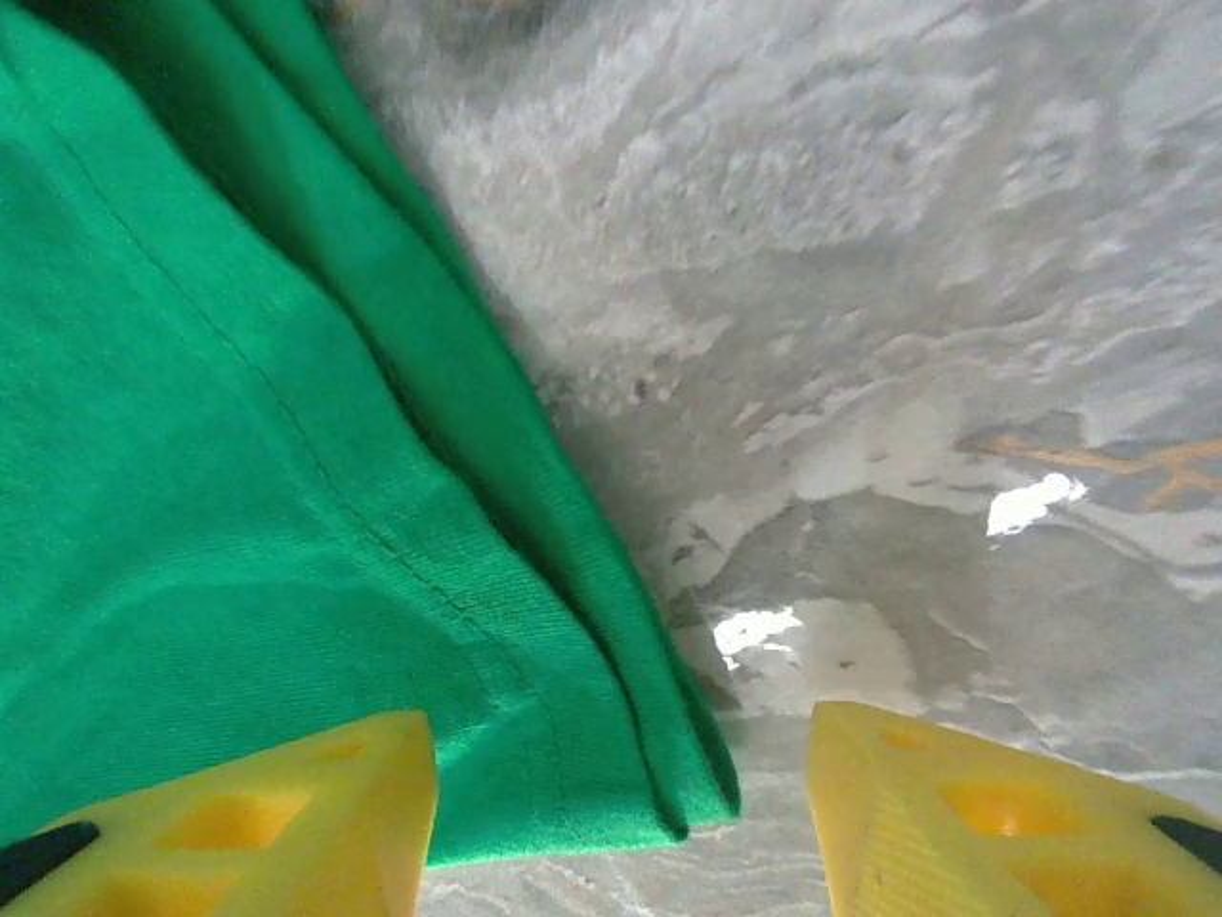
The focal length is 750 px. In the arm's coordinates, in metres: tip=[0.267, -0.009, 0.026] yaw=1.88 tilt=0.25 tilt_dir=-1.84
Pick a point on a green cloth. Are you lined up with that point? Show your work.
Green cloth: pixel (294, 505)
Where the gripper would land: (631, 710)
Error right in the picture ≈ -0.045 m
Error up in the picture ≈ 0.028 m
Picture right, in the arm's axes = (cos(yaw), sin(yaw)) = (cos(1.88), sin(1.88)) = (-0.304, 0.953)
Picture up, in the arm's axes = (-sin(yaw), cos(yaw)) = (-0.953, -0.304)
Move = error right × picture right + error up × picture up = -0.045 × (-0.304, 0.953) + 0.028 × (-0.953, -0.304) = (-0.013, -0.051) m
New position = tip + move = (0.267, -0.009) + (-0.013, -0.051) = (0.254, -0.060) m
Distance to move = √((-0.013)² + (-0.051)²) = 0.053 m
Lined up (within 0.02 m)? 0.053 ≥ 0.02, so no
